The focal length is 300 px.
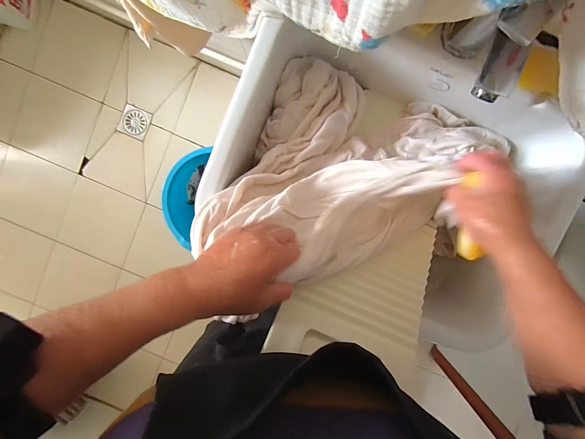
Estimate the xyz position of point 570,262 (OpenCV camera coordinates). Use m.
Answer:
(0.738, 0.115, 0.793)

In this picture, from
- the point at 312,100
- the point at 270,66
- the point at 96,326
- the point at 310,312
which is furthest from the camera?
the point at 312,100

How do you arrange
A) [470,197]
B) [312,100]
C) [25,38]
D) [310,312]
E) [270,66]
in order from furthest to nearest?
[25,38] → [312,100] → [270,66] → [310,312] → [470,197]

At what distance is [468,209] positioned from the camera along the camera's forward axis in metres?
0.339

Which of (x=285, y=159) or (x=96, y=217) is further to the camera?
(x=96, y=217)

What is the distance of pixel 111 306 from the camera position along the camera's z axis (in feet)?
0.830

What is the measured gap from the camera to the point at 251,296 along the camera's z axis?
0.295 m

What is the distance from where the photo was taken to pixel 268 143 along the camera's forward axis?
1.694 feet

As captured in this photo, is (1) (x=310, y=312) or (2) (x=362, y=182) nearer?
(1) (x=310, y=312)

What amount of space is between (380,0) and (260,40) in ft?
0.686

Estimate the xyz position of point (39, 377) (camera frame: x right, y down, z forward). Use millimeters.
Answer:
(-186, 116, 220)

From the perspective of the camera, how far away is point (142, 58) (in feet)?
3.752

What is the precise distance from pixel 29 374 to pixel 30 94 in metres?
1.417

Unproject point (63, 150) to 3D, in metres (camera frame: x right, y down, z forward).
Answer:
(-0.907, -0.272, 1.185)

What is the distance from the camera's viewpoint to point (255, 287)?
29.5 centimetres

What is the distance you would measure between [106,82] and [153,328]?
1.266 meters

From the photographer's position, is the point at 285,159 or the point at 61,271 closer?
the point at 285,159

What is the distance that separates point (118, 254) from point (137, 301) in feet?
4.568

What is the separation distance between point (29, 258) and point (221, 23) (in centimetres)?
162.3

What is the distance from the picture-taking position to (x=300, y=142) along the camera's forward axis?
466 millimetres

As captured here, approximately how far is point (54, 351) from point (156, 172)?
109.3 cm

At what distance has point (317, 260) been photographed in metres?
0.351

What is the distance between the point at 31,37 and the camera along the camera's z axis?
114.9cm
